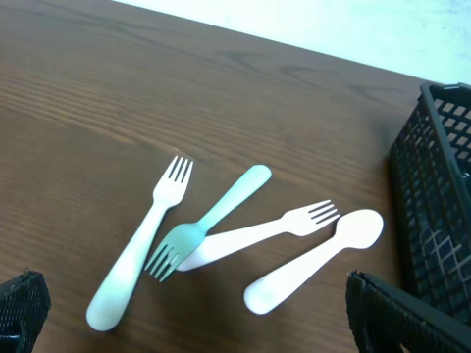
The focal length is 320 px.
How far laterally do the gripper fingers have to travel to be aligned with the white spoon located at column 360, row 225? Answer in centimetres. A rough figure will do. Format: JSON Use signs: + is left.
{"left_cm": -15}

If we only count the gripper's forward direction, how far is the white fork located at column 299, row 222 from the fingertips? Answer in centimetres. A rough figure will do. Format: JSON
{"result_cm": 17}

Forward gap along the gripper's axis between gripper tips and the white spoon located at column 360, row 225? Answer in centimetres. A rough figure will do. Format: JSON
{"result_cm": 17}

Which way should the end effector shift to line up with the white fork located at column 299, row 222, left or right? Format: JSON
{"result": "right"}

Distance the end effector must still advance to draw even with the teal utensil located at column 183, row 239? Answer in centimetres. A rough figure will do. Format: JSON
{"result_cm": 13}

